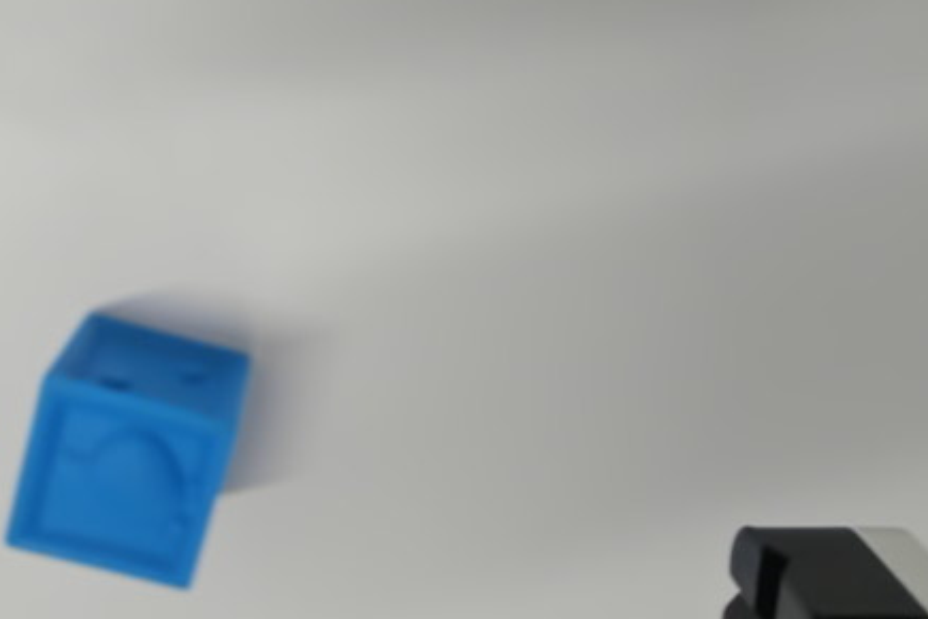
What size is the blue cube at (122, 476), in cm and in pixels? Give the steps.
True size ≈ 7.2 cm
Edge pixels: (101, 565), (159, 331)
Size in the image = √((159 - 101)² + (565 - 331)²) = 241 px
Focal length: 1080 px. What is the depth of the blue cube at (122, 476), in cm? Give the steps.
Distance from the camera = focal length · true size / size in the image = 1080 · 7.2 / 241 = 32.3 cm
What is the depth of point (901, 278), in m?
0.330
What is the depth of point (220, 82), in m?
0.318
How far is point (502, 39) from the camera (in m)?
0.313
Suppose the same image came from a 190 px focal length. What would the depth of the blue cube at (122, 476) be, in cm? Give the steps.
Distance from the camera = focal length · true size / size in the image = 190 · 7.2 / 241 = 5.7 cm
